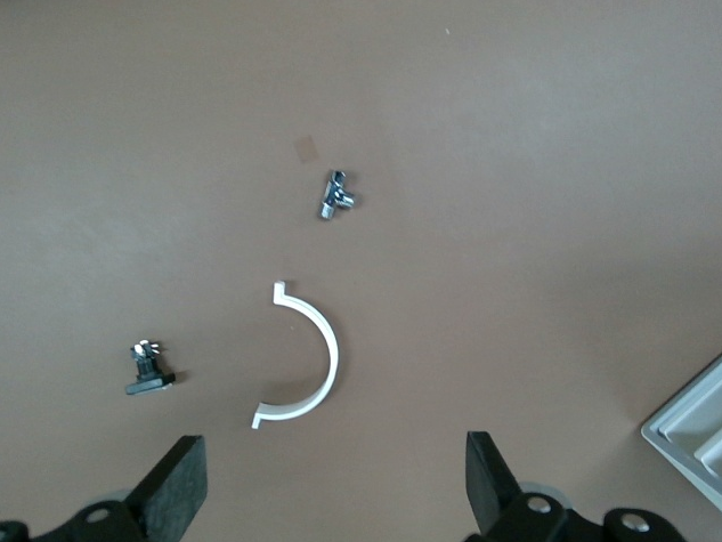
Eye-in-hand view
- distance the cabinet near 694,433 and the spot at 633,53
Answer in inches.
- 18.3 in
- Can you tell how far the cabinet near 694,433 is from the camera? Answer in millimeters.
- 535 mm
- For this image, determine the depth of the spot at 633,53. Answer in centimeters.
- 51.2 cm
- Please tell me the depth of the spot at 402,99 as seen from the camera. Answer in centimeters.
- 52.7 cm
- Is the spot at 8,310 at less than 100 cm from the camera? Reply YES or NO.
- YES
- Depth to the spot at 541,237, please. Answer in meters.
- 0.543 m
